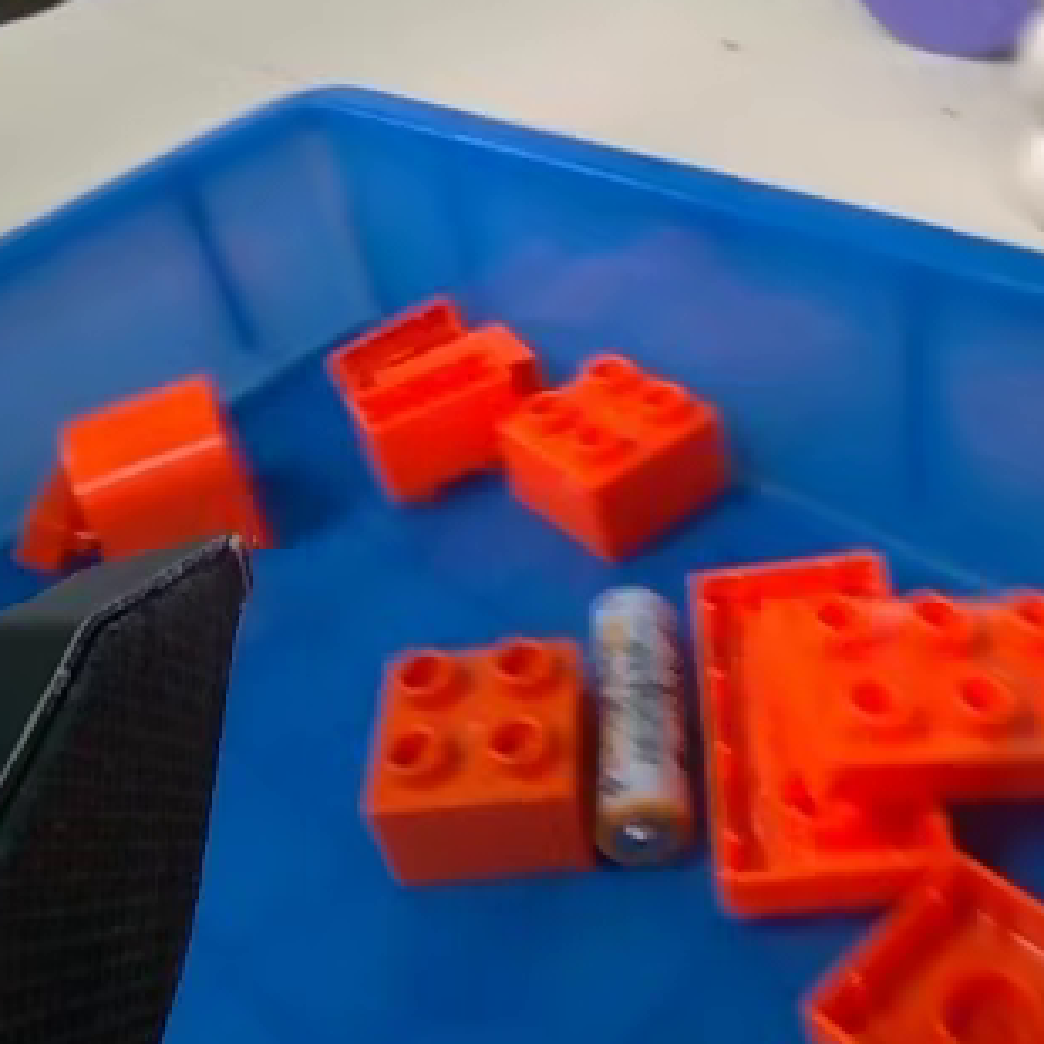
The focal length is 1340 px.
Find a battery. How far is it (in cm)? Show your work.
Location: (628, 719)
Edge pixels: (596, 727), (680, 724)
Size in pixels = sqrt((680 - 596)^2 + (727 - 724)^2) = 84 px
True size: about 1.3 cm
Distance = focal length * true size / size in pixels = 1340 * 1.3 / 84 = 20.7 cm
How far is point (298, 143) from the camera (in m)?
0.318
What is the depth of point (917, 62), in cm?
39.0
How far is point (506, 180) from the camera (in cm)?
27.0
